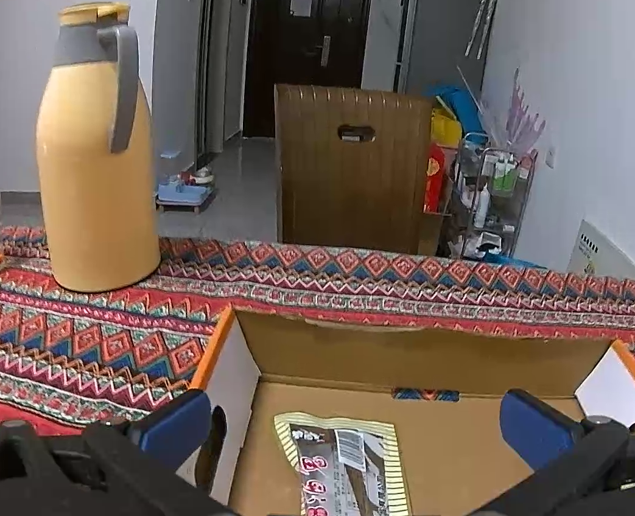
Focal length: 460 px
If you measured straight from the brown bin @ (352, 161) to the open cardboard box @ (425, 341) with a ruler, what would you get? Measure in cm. 79.3 centimeters
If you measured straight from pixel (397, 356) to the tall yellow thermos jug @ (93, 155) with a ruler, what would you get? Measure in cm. 34.6 centimeters
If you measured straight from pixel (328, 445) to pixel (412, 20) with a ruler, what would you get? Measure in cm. 286.6 centimeters
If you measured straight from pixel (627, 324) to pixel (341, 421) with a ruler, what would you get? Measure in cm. 41.3 centimeters
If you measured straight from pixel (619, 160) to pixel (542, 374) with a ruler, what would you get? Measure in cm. 119.8 centimeters
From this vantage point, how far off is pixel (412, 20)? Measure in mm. 2568 millimeters
